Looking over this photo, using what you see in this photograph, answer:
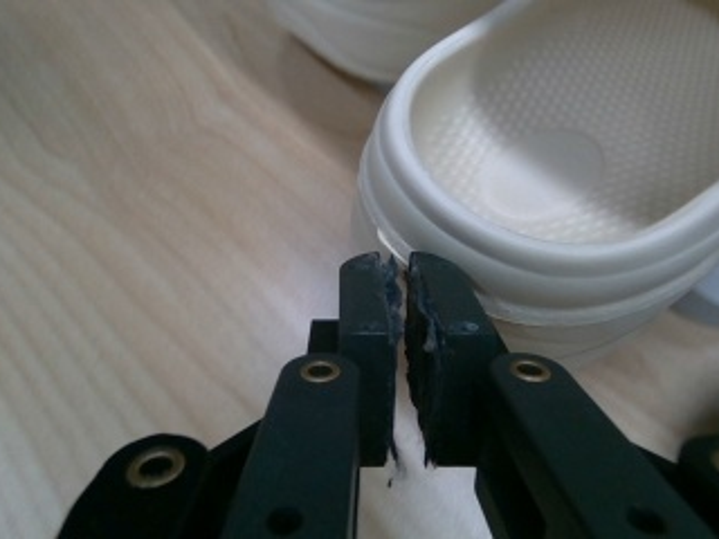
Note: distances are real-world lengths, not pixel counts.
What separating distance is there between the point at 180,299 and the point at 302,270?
0.131 ft

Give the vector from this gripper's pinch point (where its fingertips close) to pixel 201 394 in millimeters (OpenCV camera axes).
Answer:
(-54, 30, 30)

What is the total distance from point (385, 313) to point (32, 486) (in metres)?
0.116

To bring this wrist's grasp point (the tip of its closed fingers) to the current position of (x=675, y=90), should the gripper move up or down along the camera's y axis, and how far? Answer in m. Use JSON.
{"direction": "up", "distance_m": 0.049}

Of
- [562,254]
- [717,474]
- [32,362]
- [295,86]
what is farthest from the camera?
[295,86]

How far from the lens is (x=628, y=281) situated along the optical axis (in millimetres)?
96

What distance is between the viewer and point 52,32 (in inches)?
8.55

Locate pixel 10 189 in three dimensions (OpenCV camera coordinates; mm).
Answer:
(-127, -29, 175)

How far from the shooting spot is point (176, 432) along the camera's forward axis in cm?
13.7

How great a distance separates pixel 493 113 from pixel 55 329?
14.3cm

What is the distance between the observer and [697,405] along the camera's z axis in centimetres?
14.5

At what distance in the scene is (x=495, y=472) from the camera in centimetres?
7.2

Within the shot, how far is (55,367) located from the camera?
145mm

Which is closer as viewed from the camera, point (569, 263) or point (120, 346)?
point (569, 263)

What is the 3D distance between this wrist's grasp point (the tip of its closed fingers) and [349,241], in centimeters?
5.7

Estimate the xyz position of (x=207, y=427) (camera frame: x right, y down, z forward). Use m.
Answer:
(-0.043, 0.045, 0.138)

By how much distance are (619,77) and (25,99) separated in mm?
216

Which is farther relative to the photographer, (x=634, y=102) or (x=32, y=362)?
(x=32, y=362)

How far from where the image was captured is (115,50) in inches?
8.37

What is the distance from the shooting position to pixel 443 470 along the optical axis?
0.441 feet

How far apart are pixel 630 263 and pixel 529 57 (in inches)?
2.54

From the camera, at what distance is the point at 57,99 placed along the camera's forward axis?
0.197m

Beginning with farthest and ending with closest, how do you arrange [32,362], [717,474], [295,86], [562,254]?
[295,86] → [32,362] → [562,254] → [717,474]

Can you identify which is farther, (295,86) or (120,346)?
(295,86)

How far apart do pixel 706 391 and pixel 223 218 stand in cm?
16.4

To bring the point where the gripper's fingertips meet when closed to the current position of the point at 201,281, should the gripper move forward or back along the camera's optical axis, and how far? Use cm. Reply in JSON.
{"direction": "forward", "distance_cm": 4.7}

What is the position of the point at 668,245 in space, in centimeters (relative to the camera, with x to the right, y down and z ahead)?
(5.7, -0.4, 9.1)
